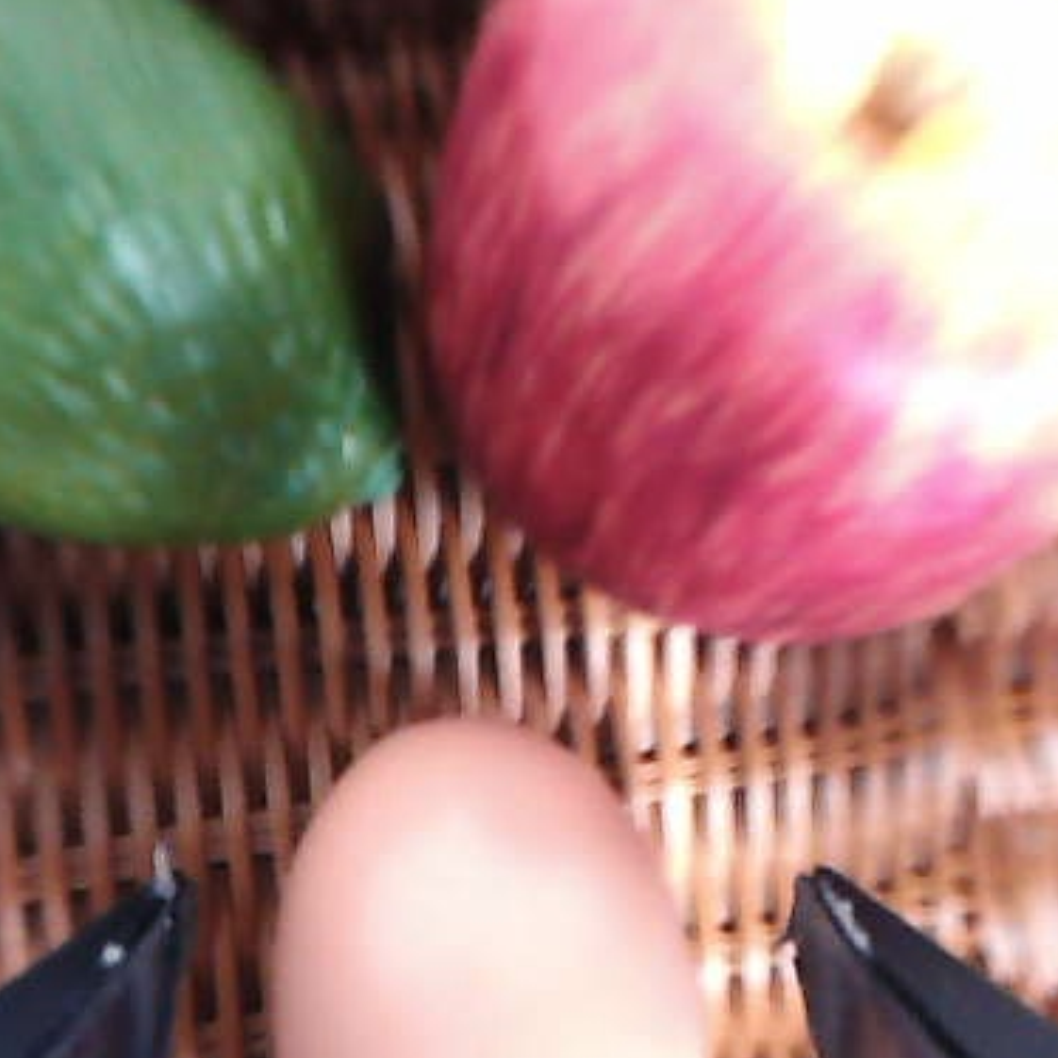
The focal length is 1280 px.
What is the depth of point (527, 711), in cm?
15.6
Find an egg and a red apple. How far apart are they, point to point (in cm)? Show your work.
Egg: at (490, 1031), depth: about 11.5 cm
Red apple: at (855, 244), depth: about 8.7 cm
Gap across the image: about 6.7 cm
Depth gap = 11.5 - 8.7 = 2.8 cm
Straight-line distance = sqrt(gap across the image^2 + depth gap^2) = sqrt(6.7^2 + 2.8^2) = 7.3 cm
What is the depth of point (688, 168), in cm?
8.8
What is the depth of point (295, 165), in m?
0.108
